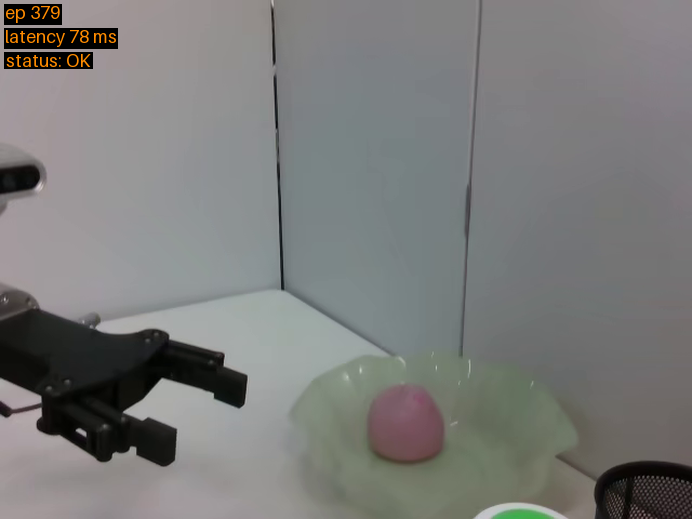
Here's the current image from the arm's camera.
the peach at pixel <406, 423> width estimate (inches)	2.5
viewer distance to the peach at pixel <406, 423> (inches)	20.8
